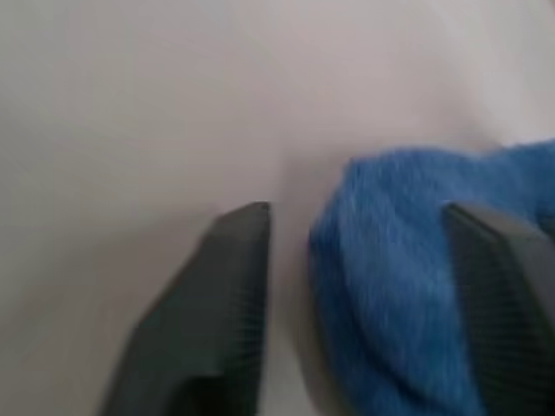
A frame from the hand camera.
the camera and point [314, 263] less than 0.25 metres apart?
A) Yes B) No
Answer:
A) Yes
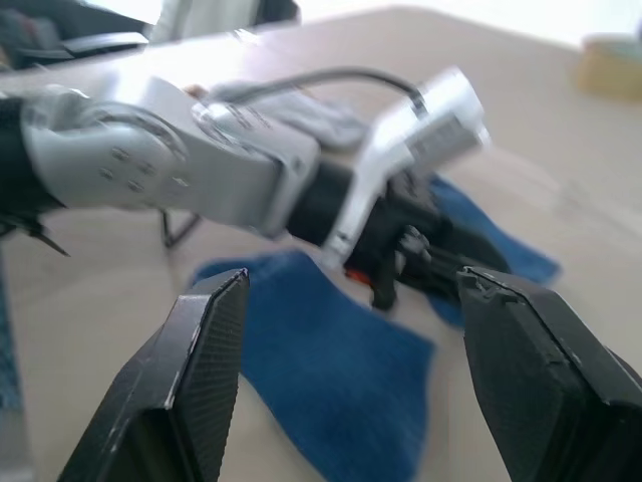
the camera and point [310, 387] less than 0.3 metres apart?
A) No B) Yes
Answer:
B) Yes
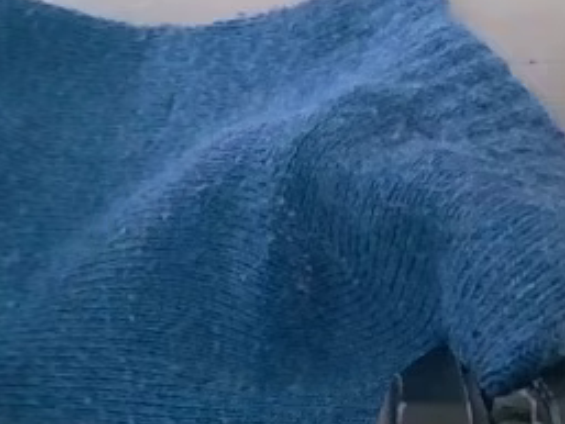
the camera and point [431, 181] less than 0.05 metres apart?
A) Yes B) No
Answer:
B) No
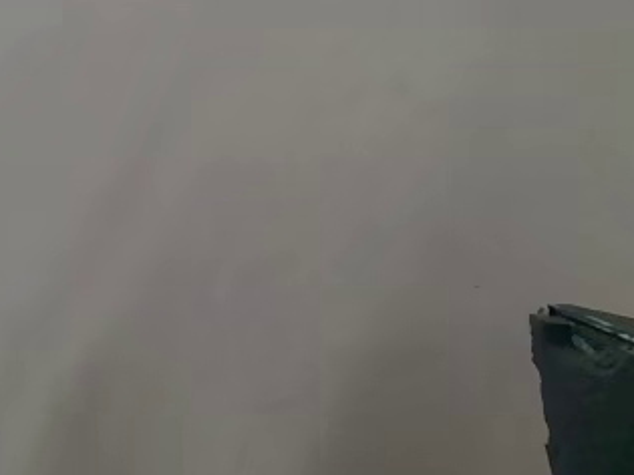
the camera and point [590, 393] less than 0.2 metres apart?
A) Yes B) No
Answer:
A) Yes
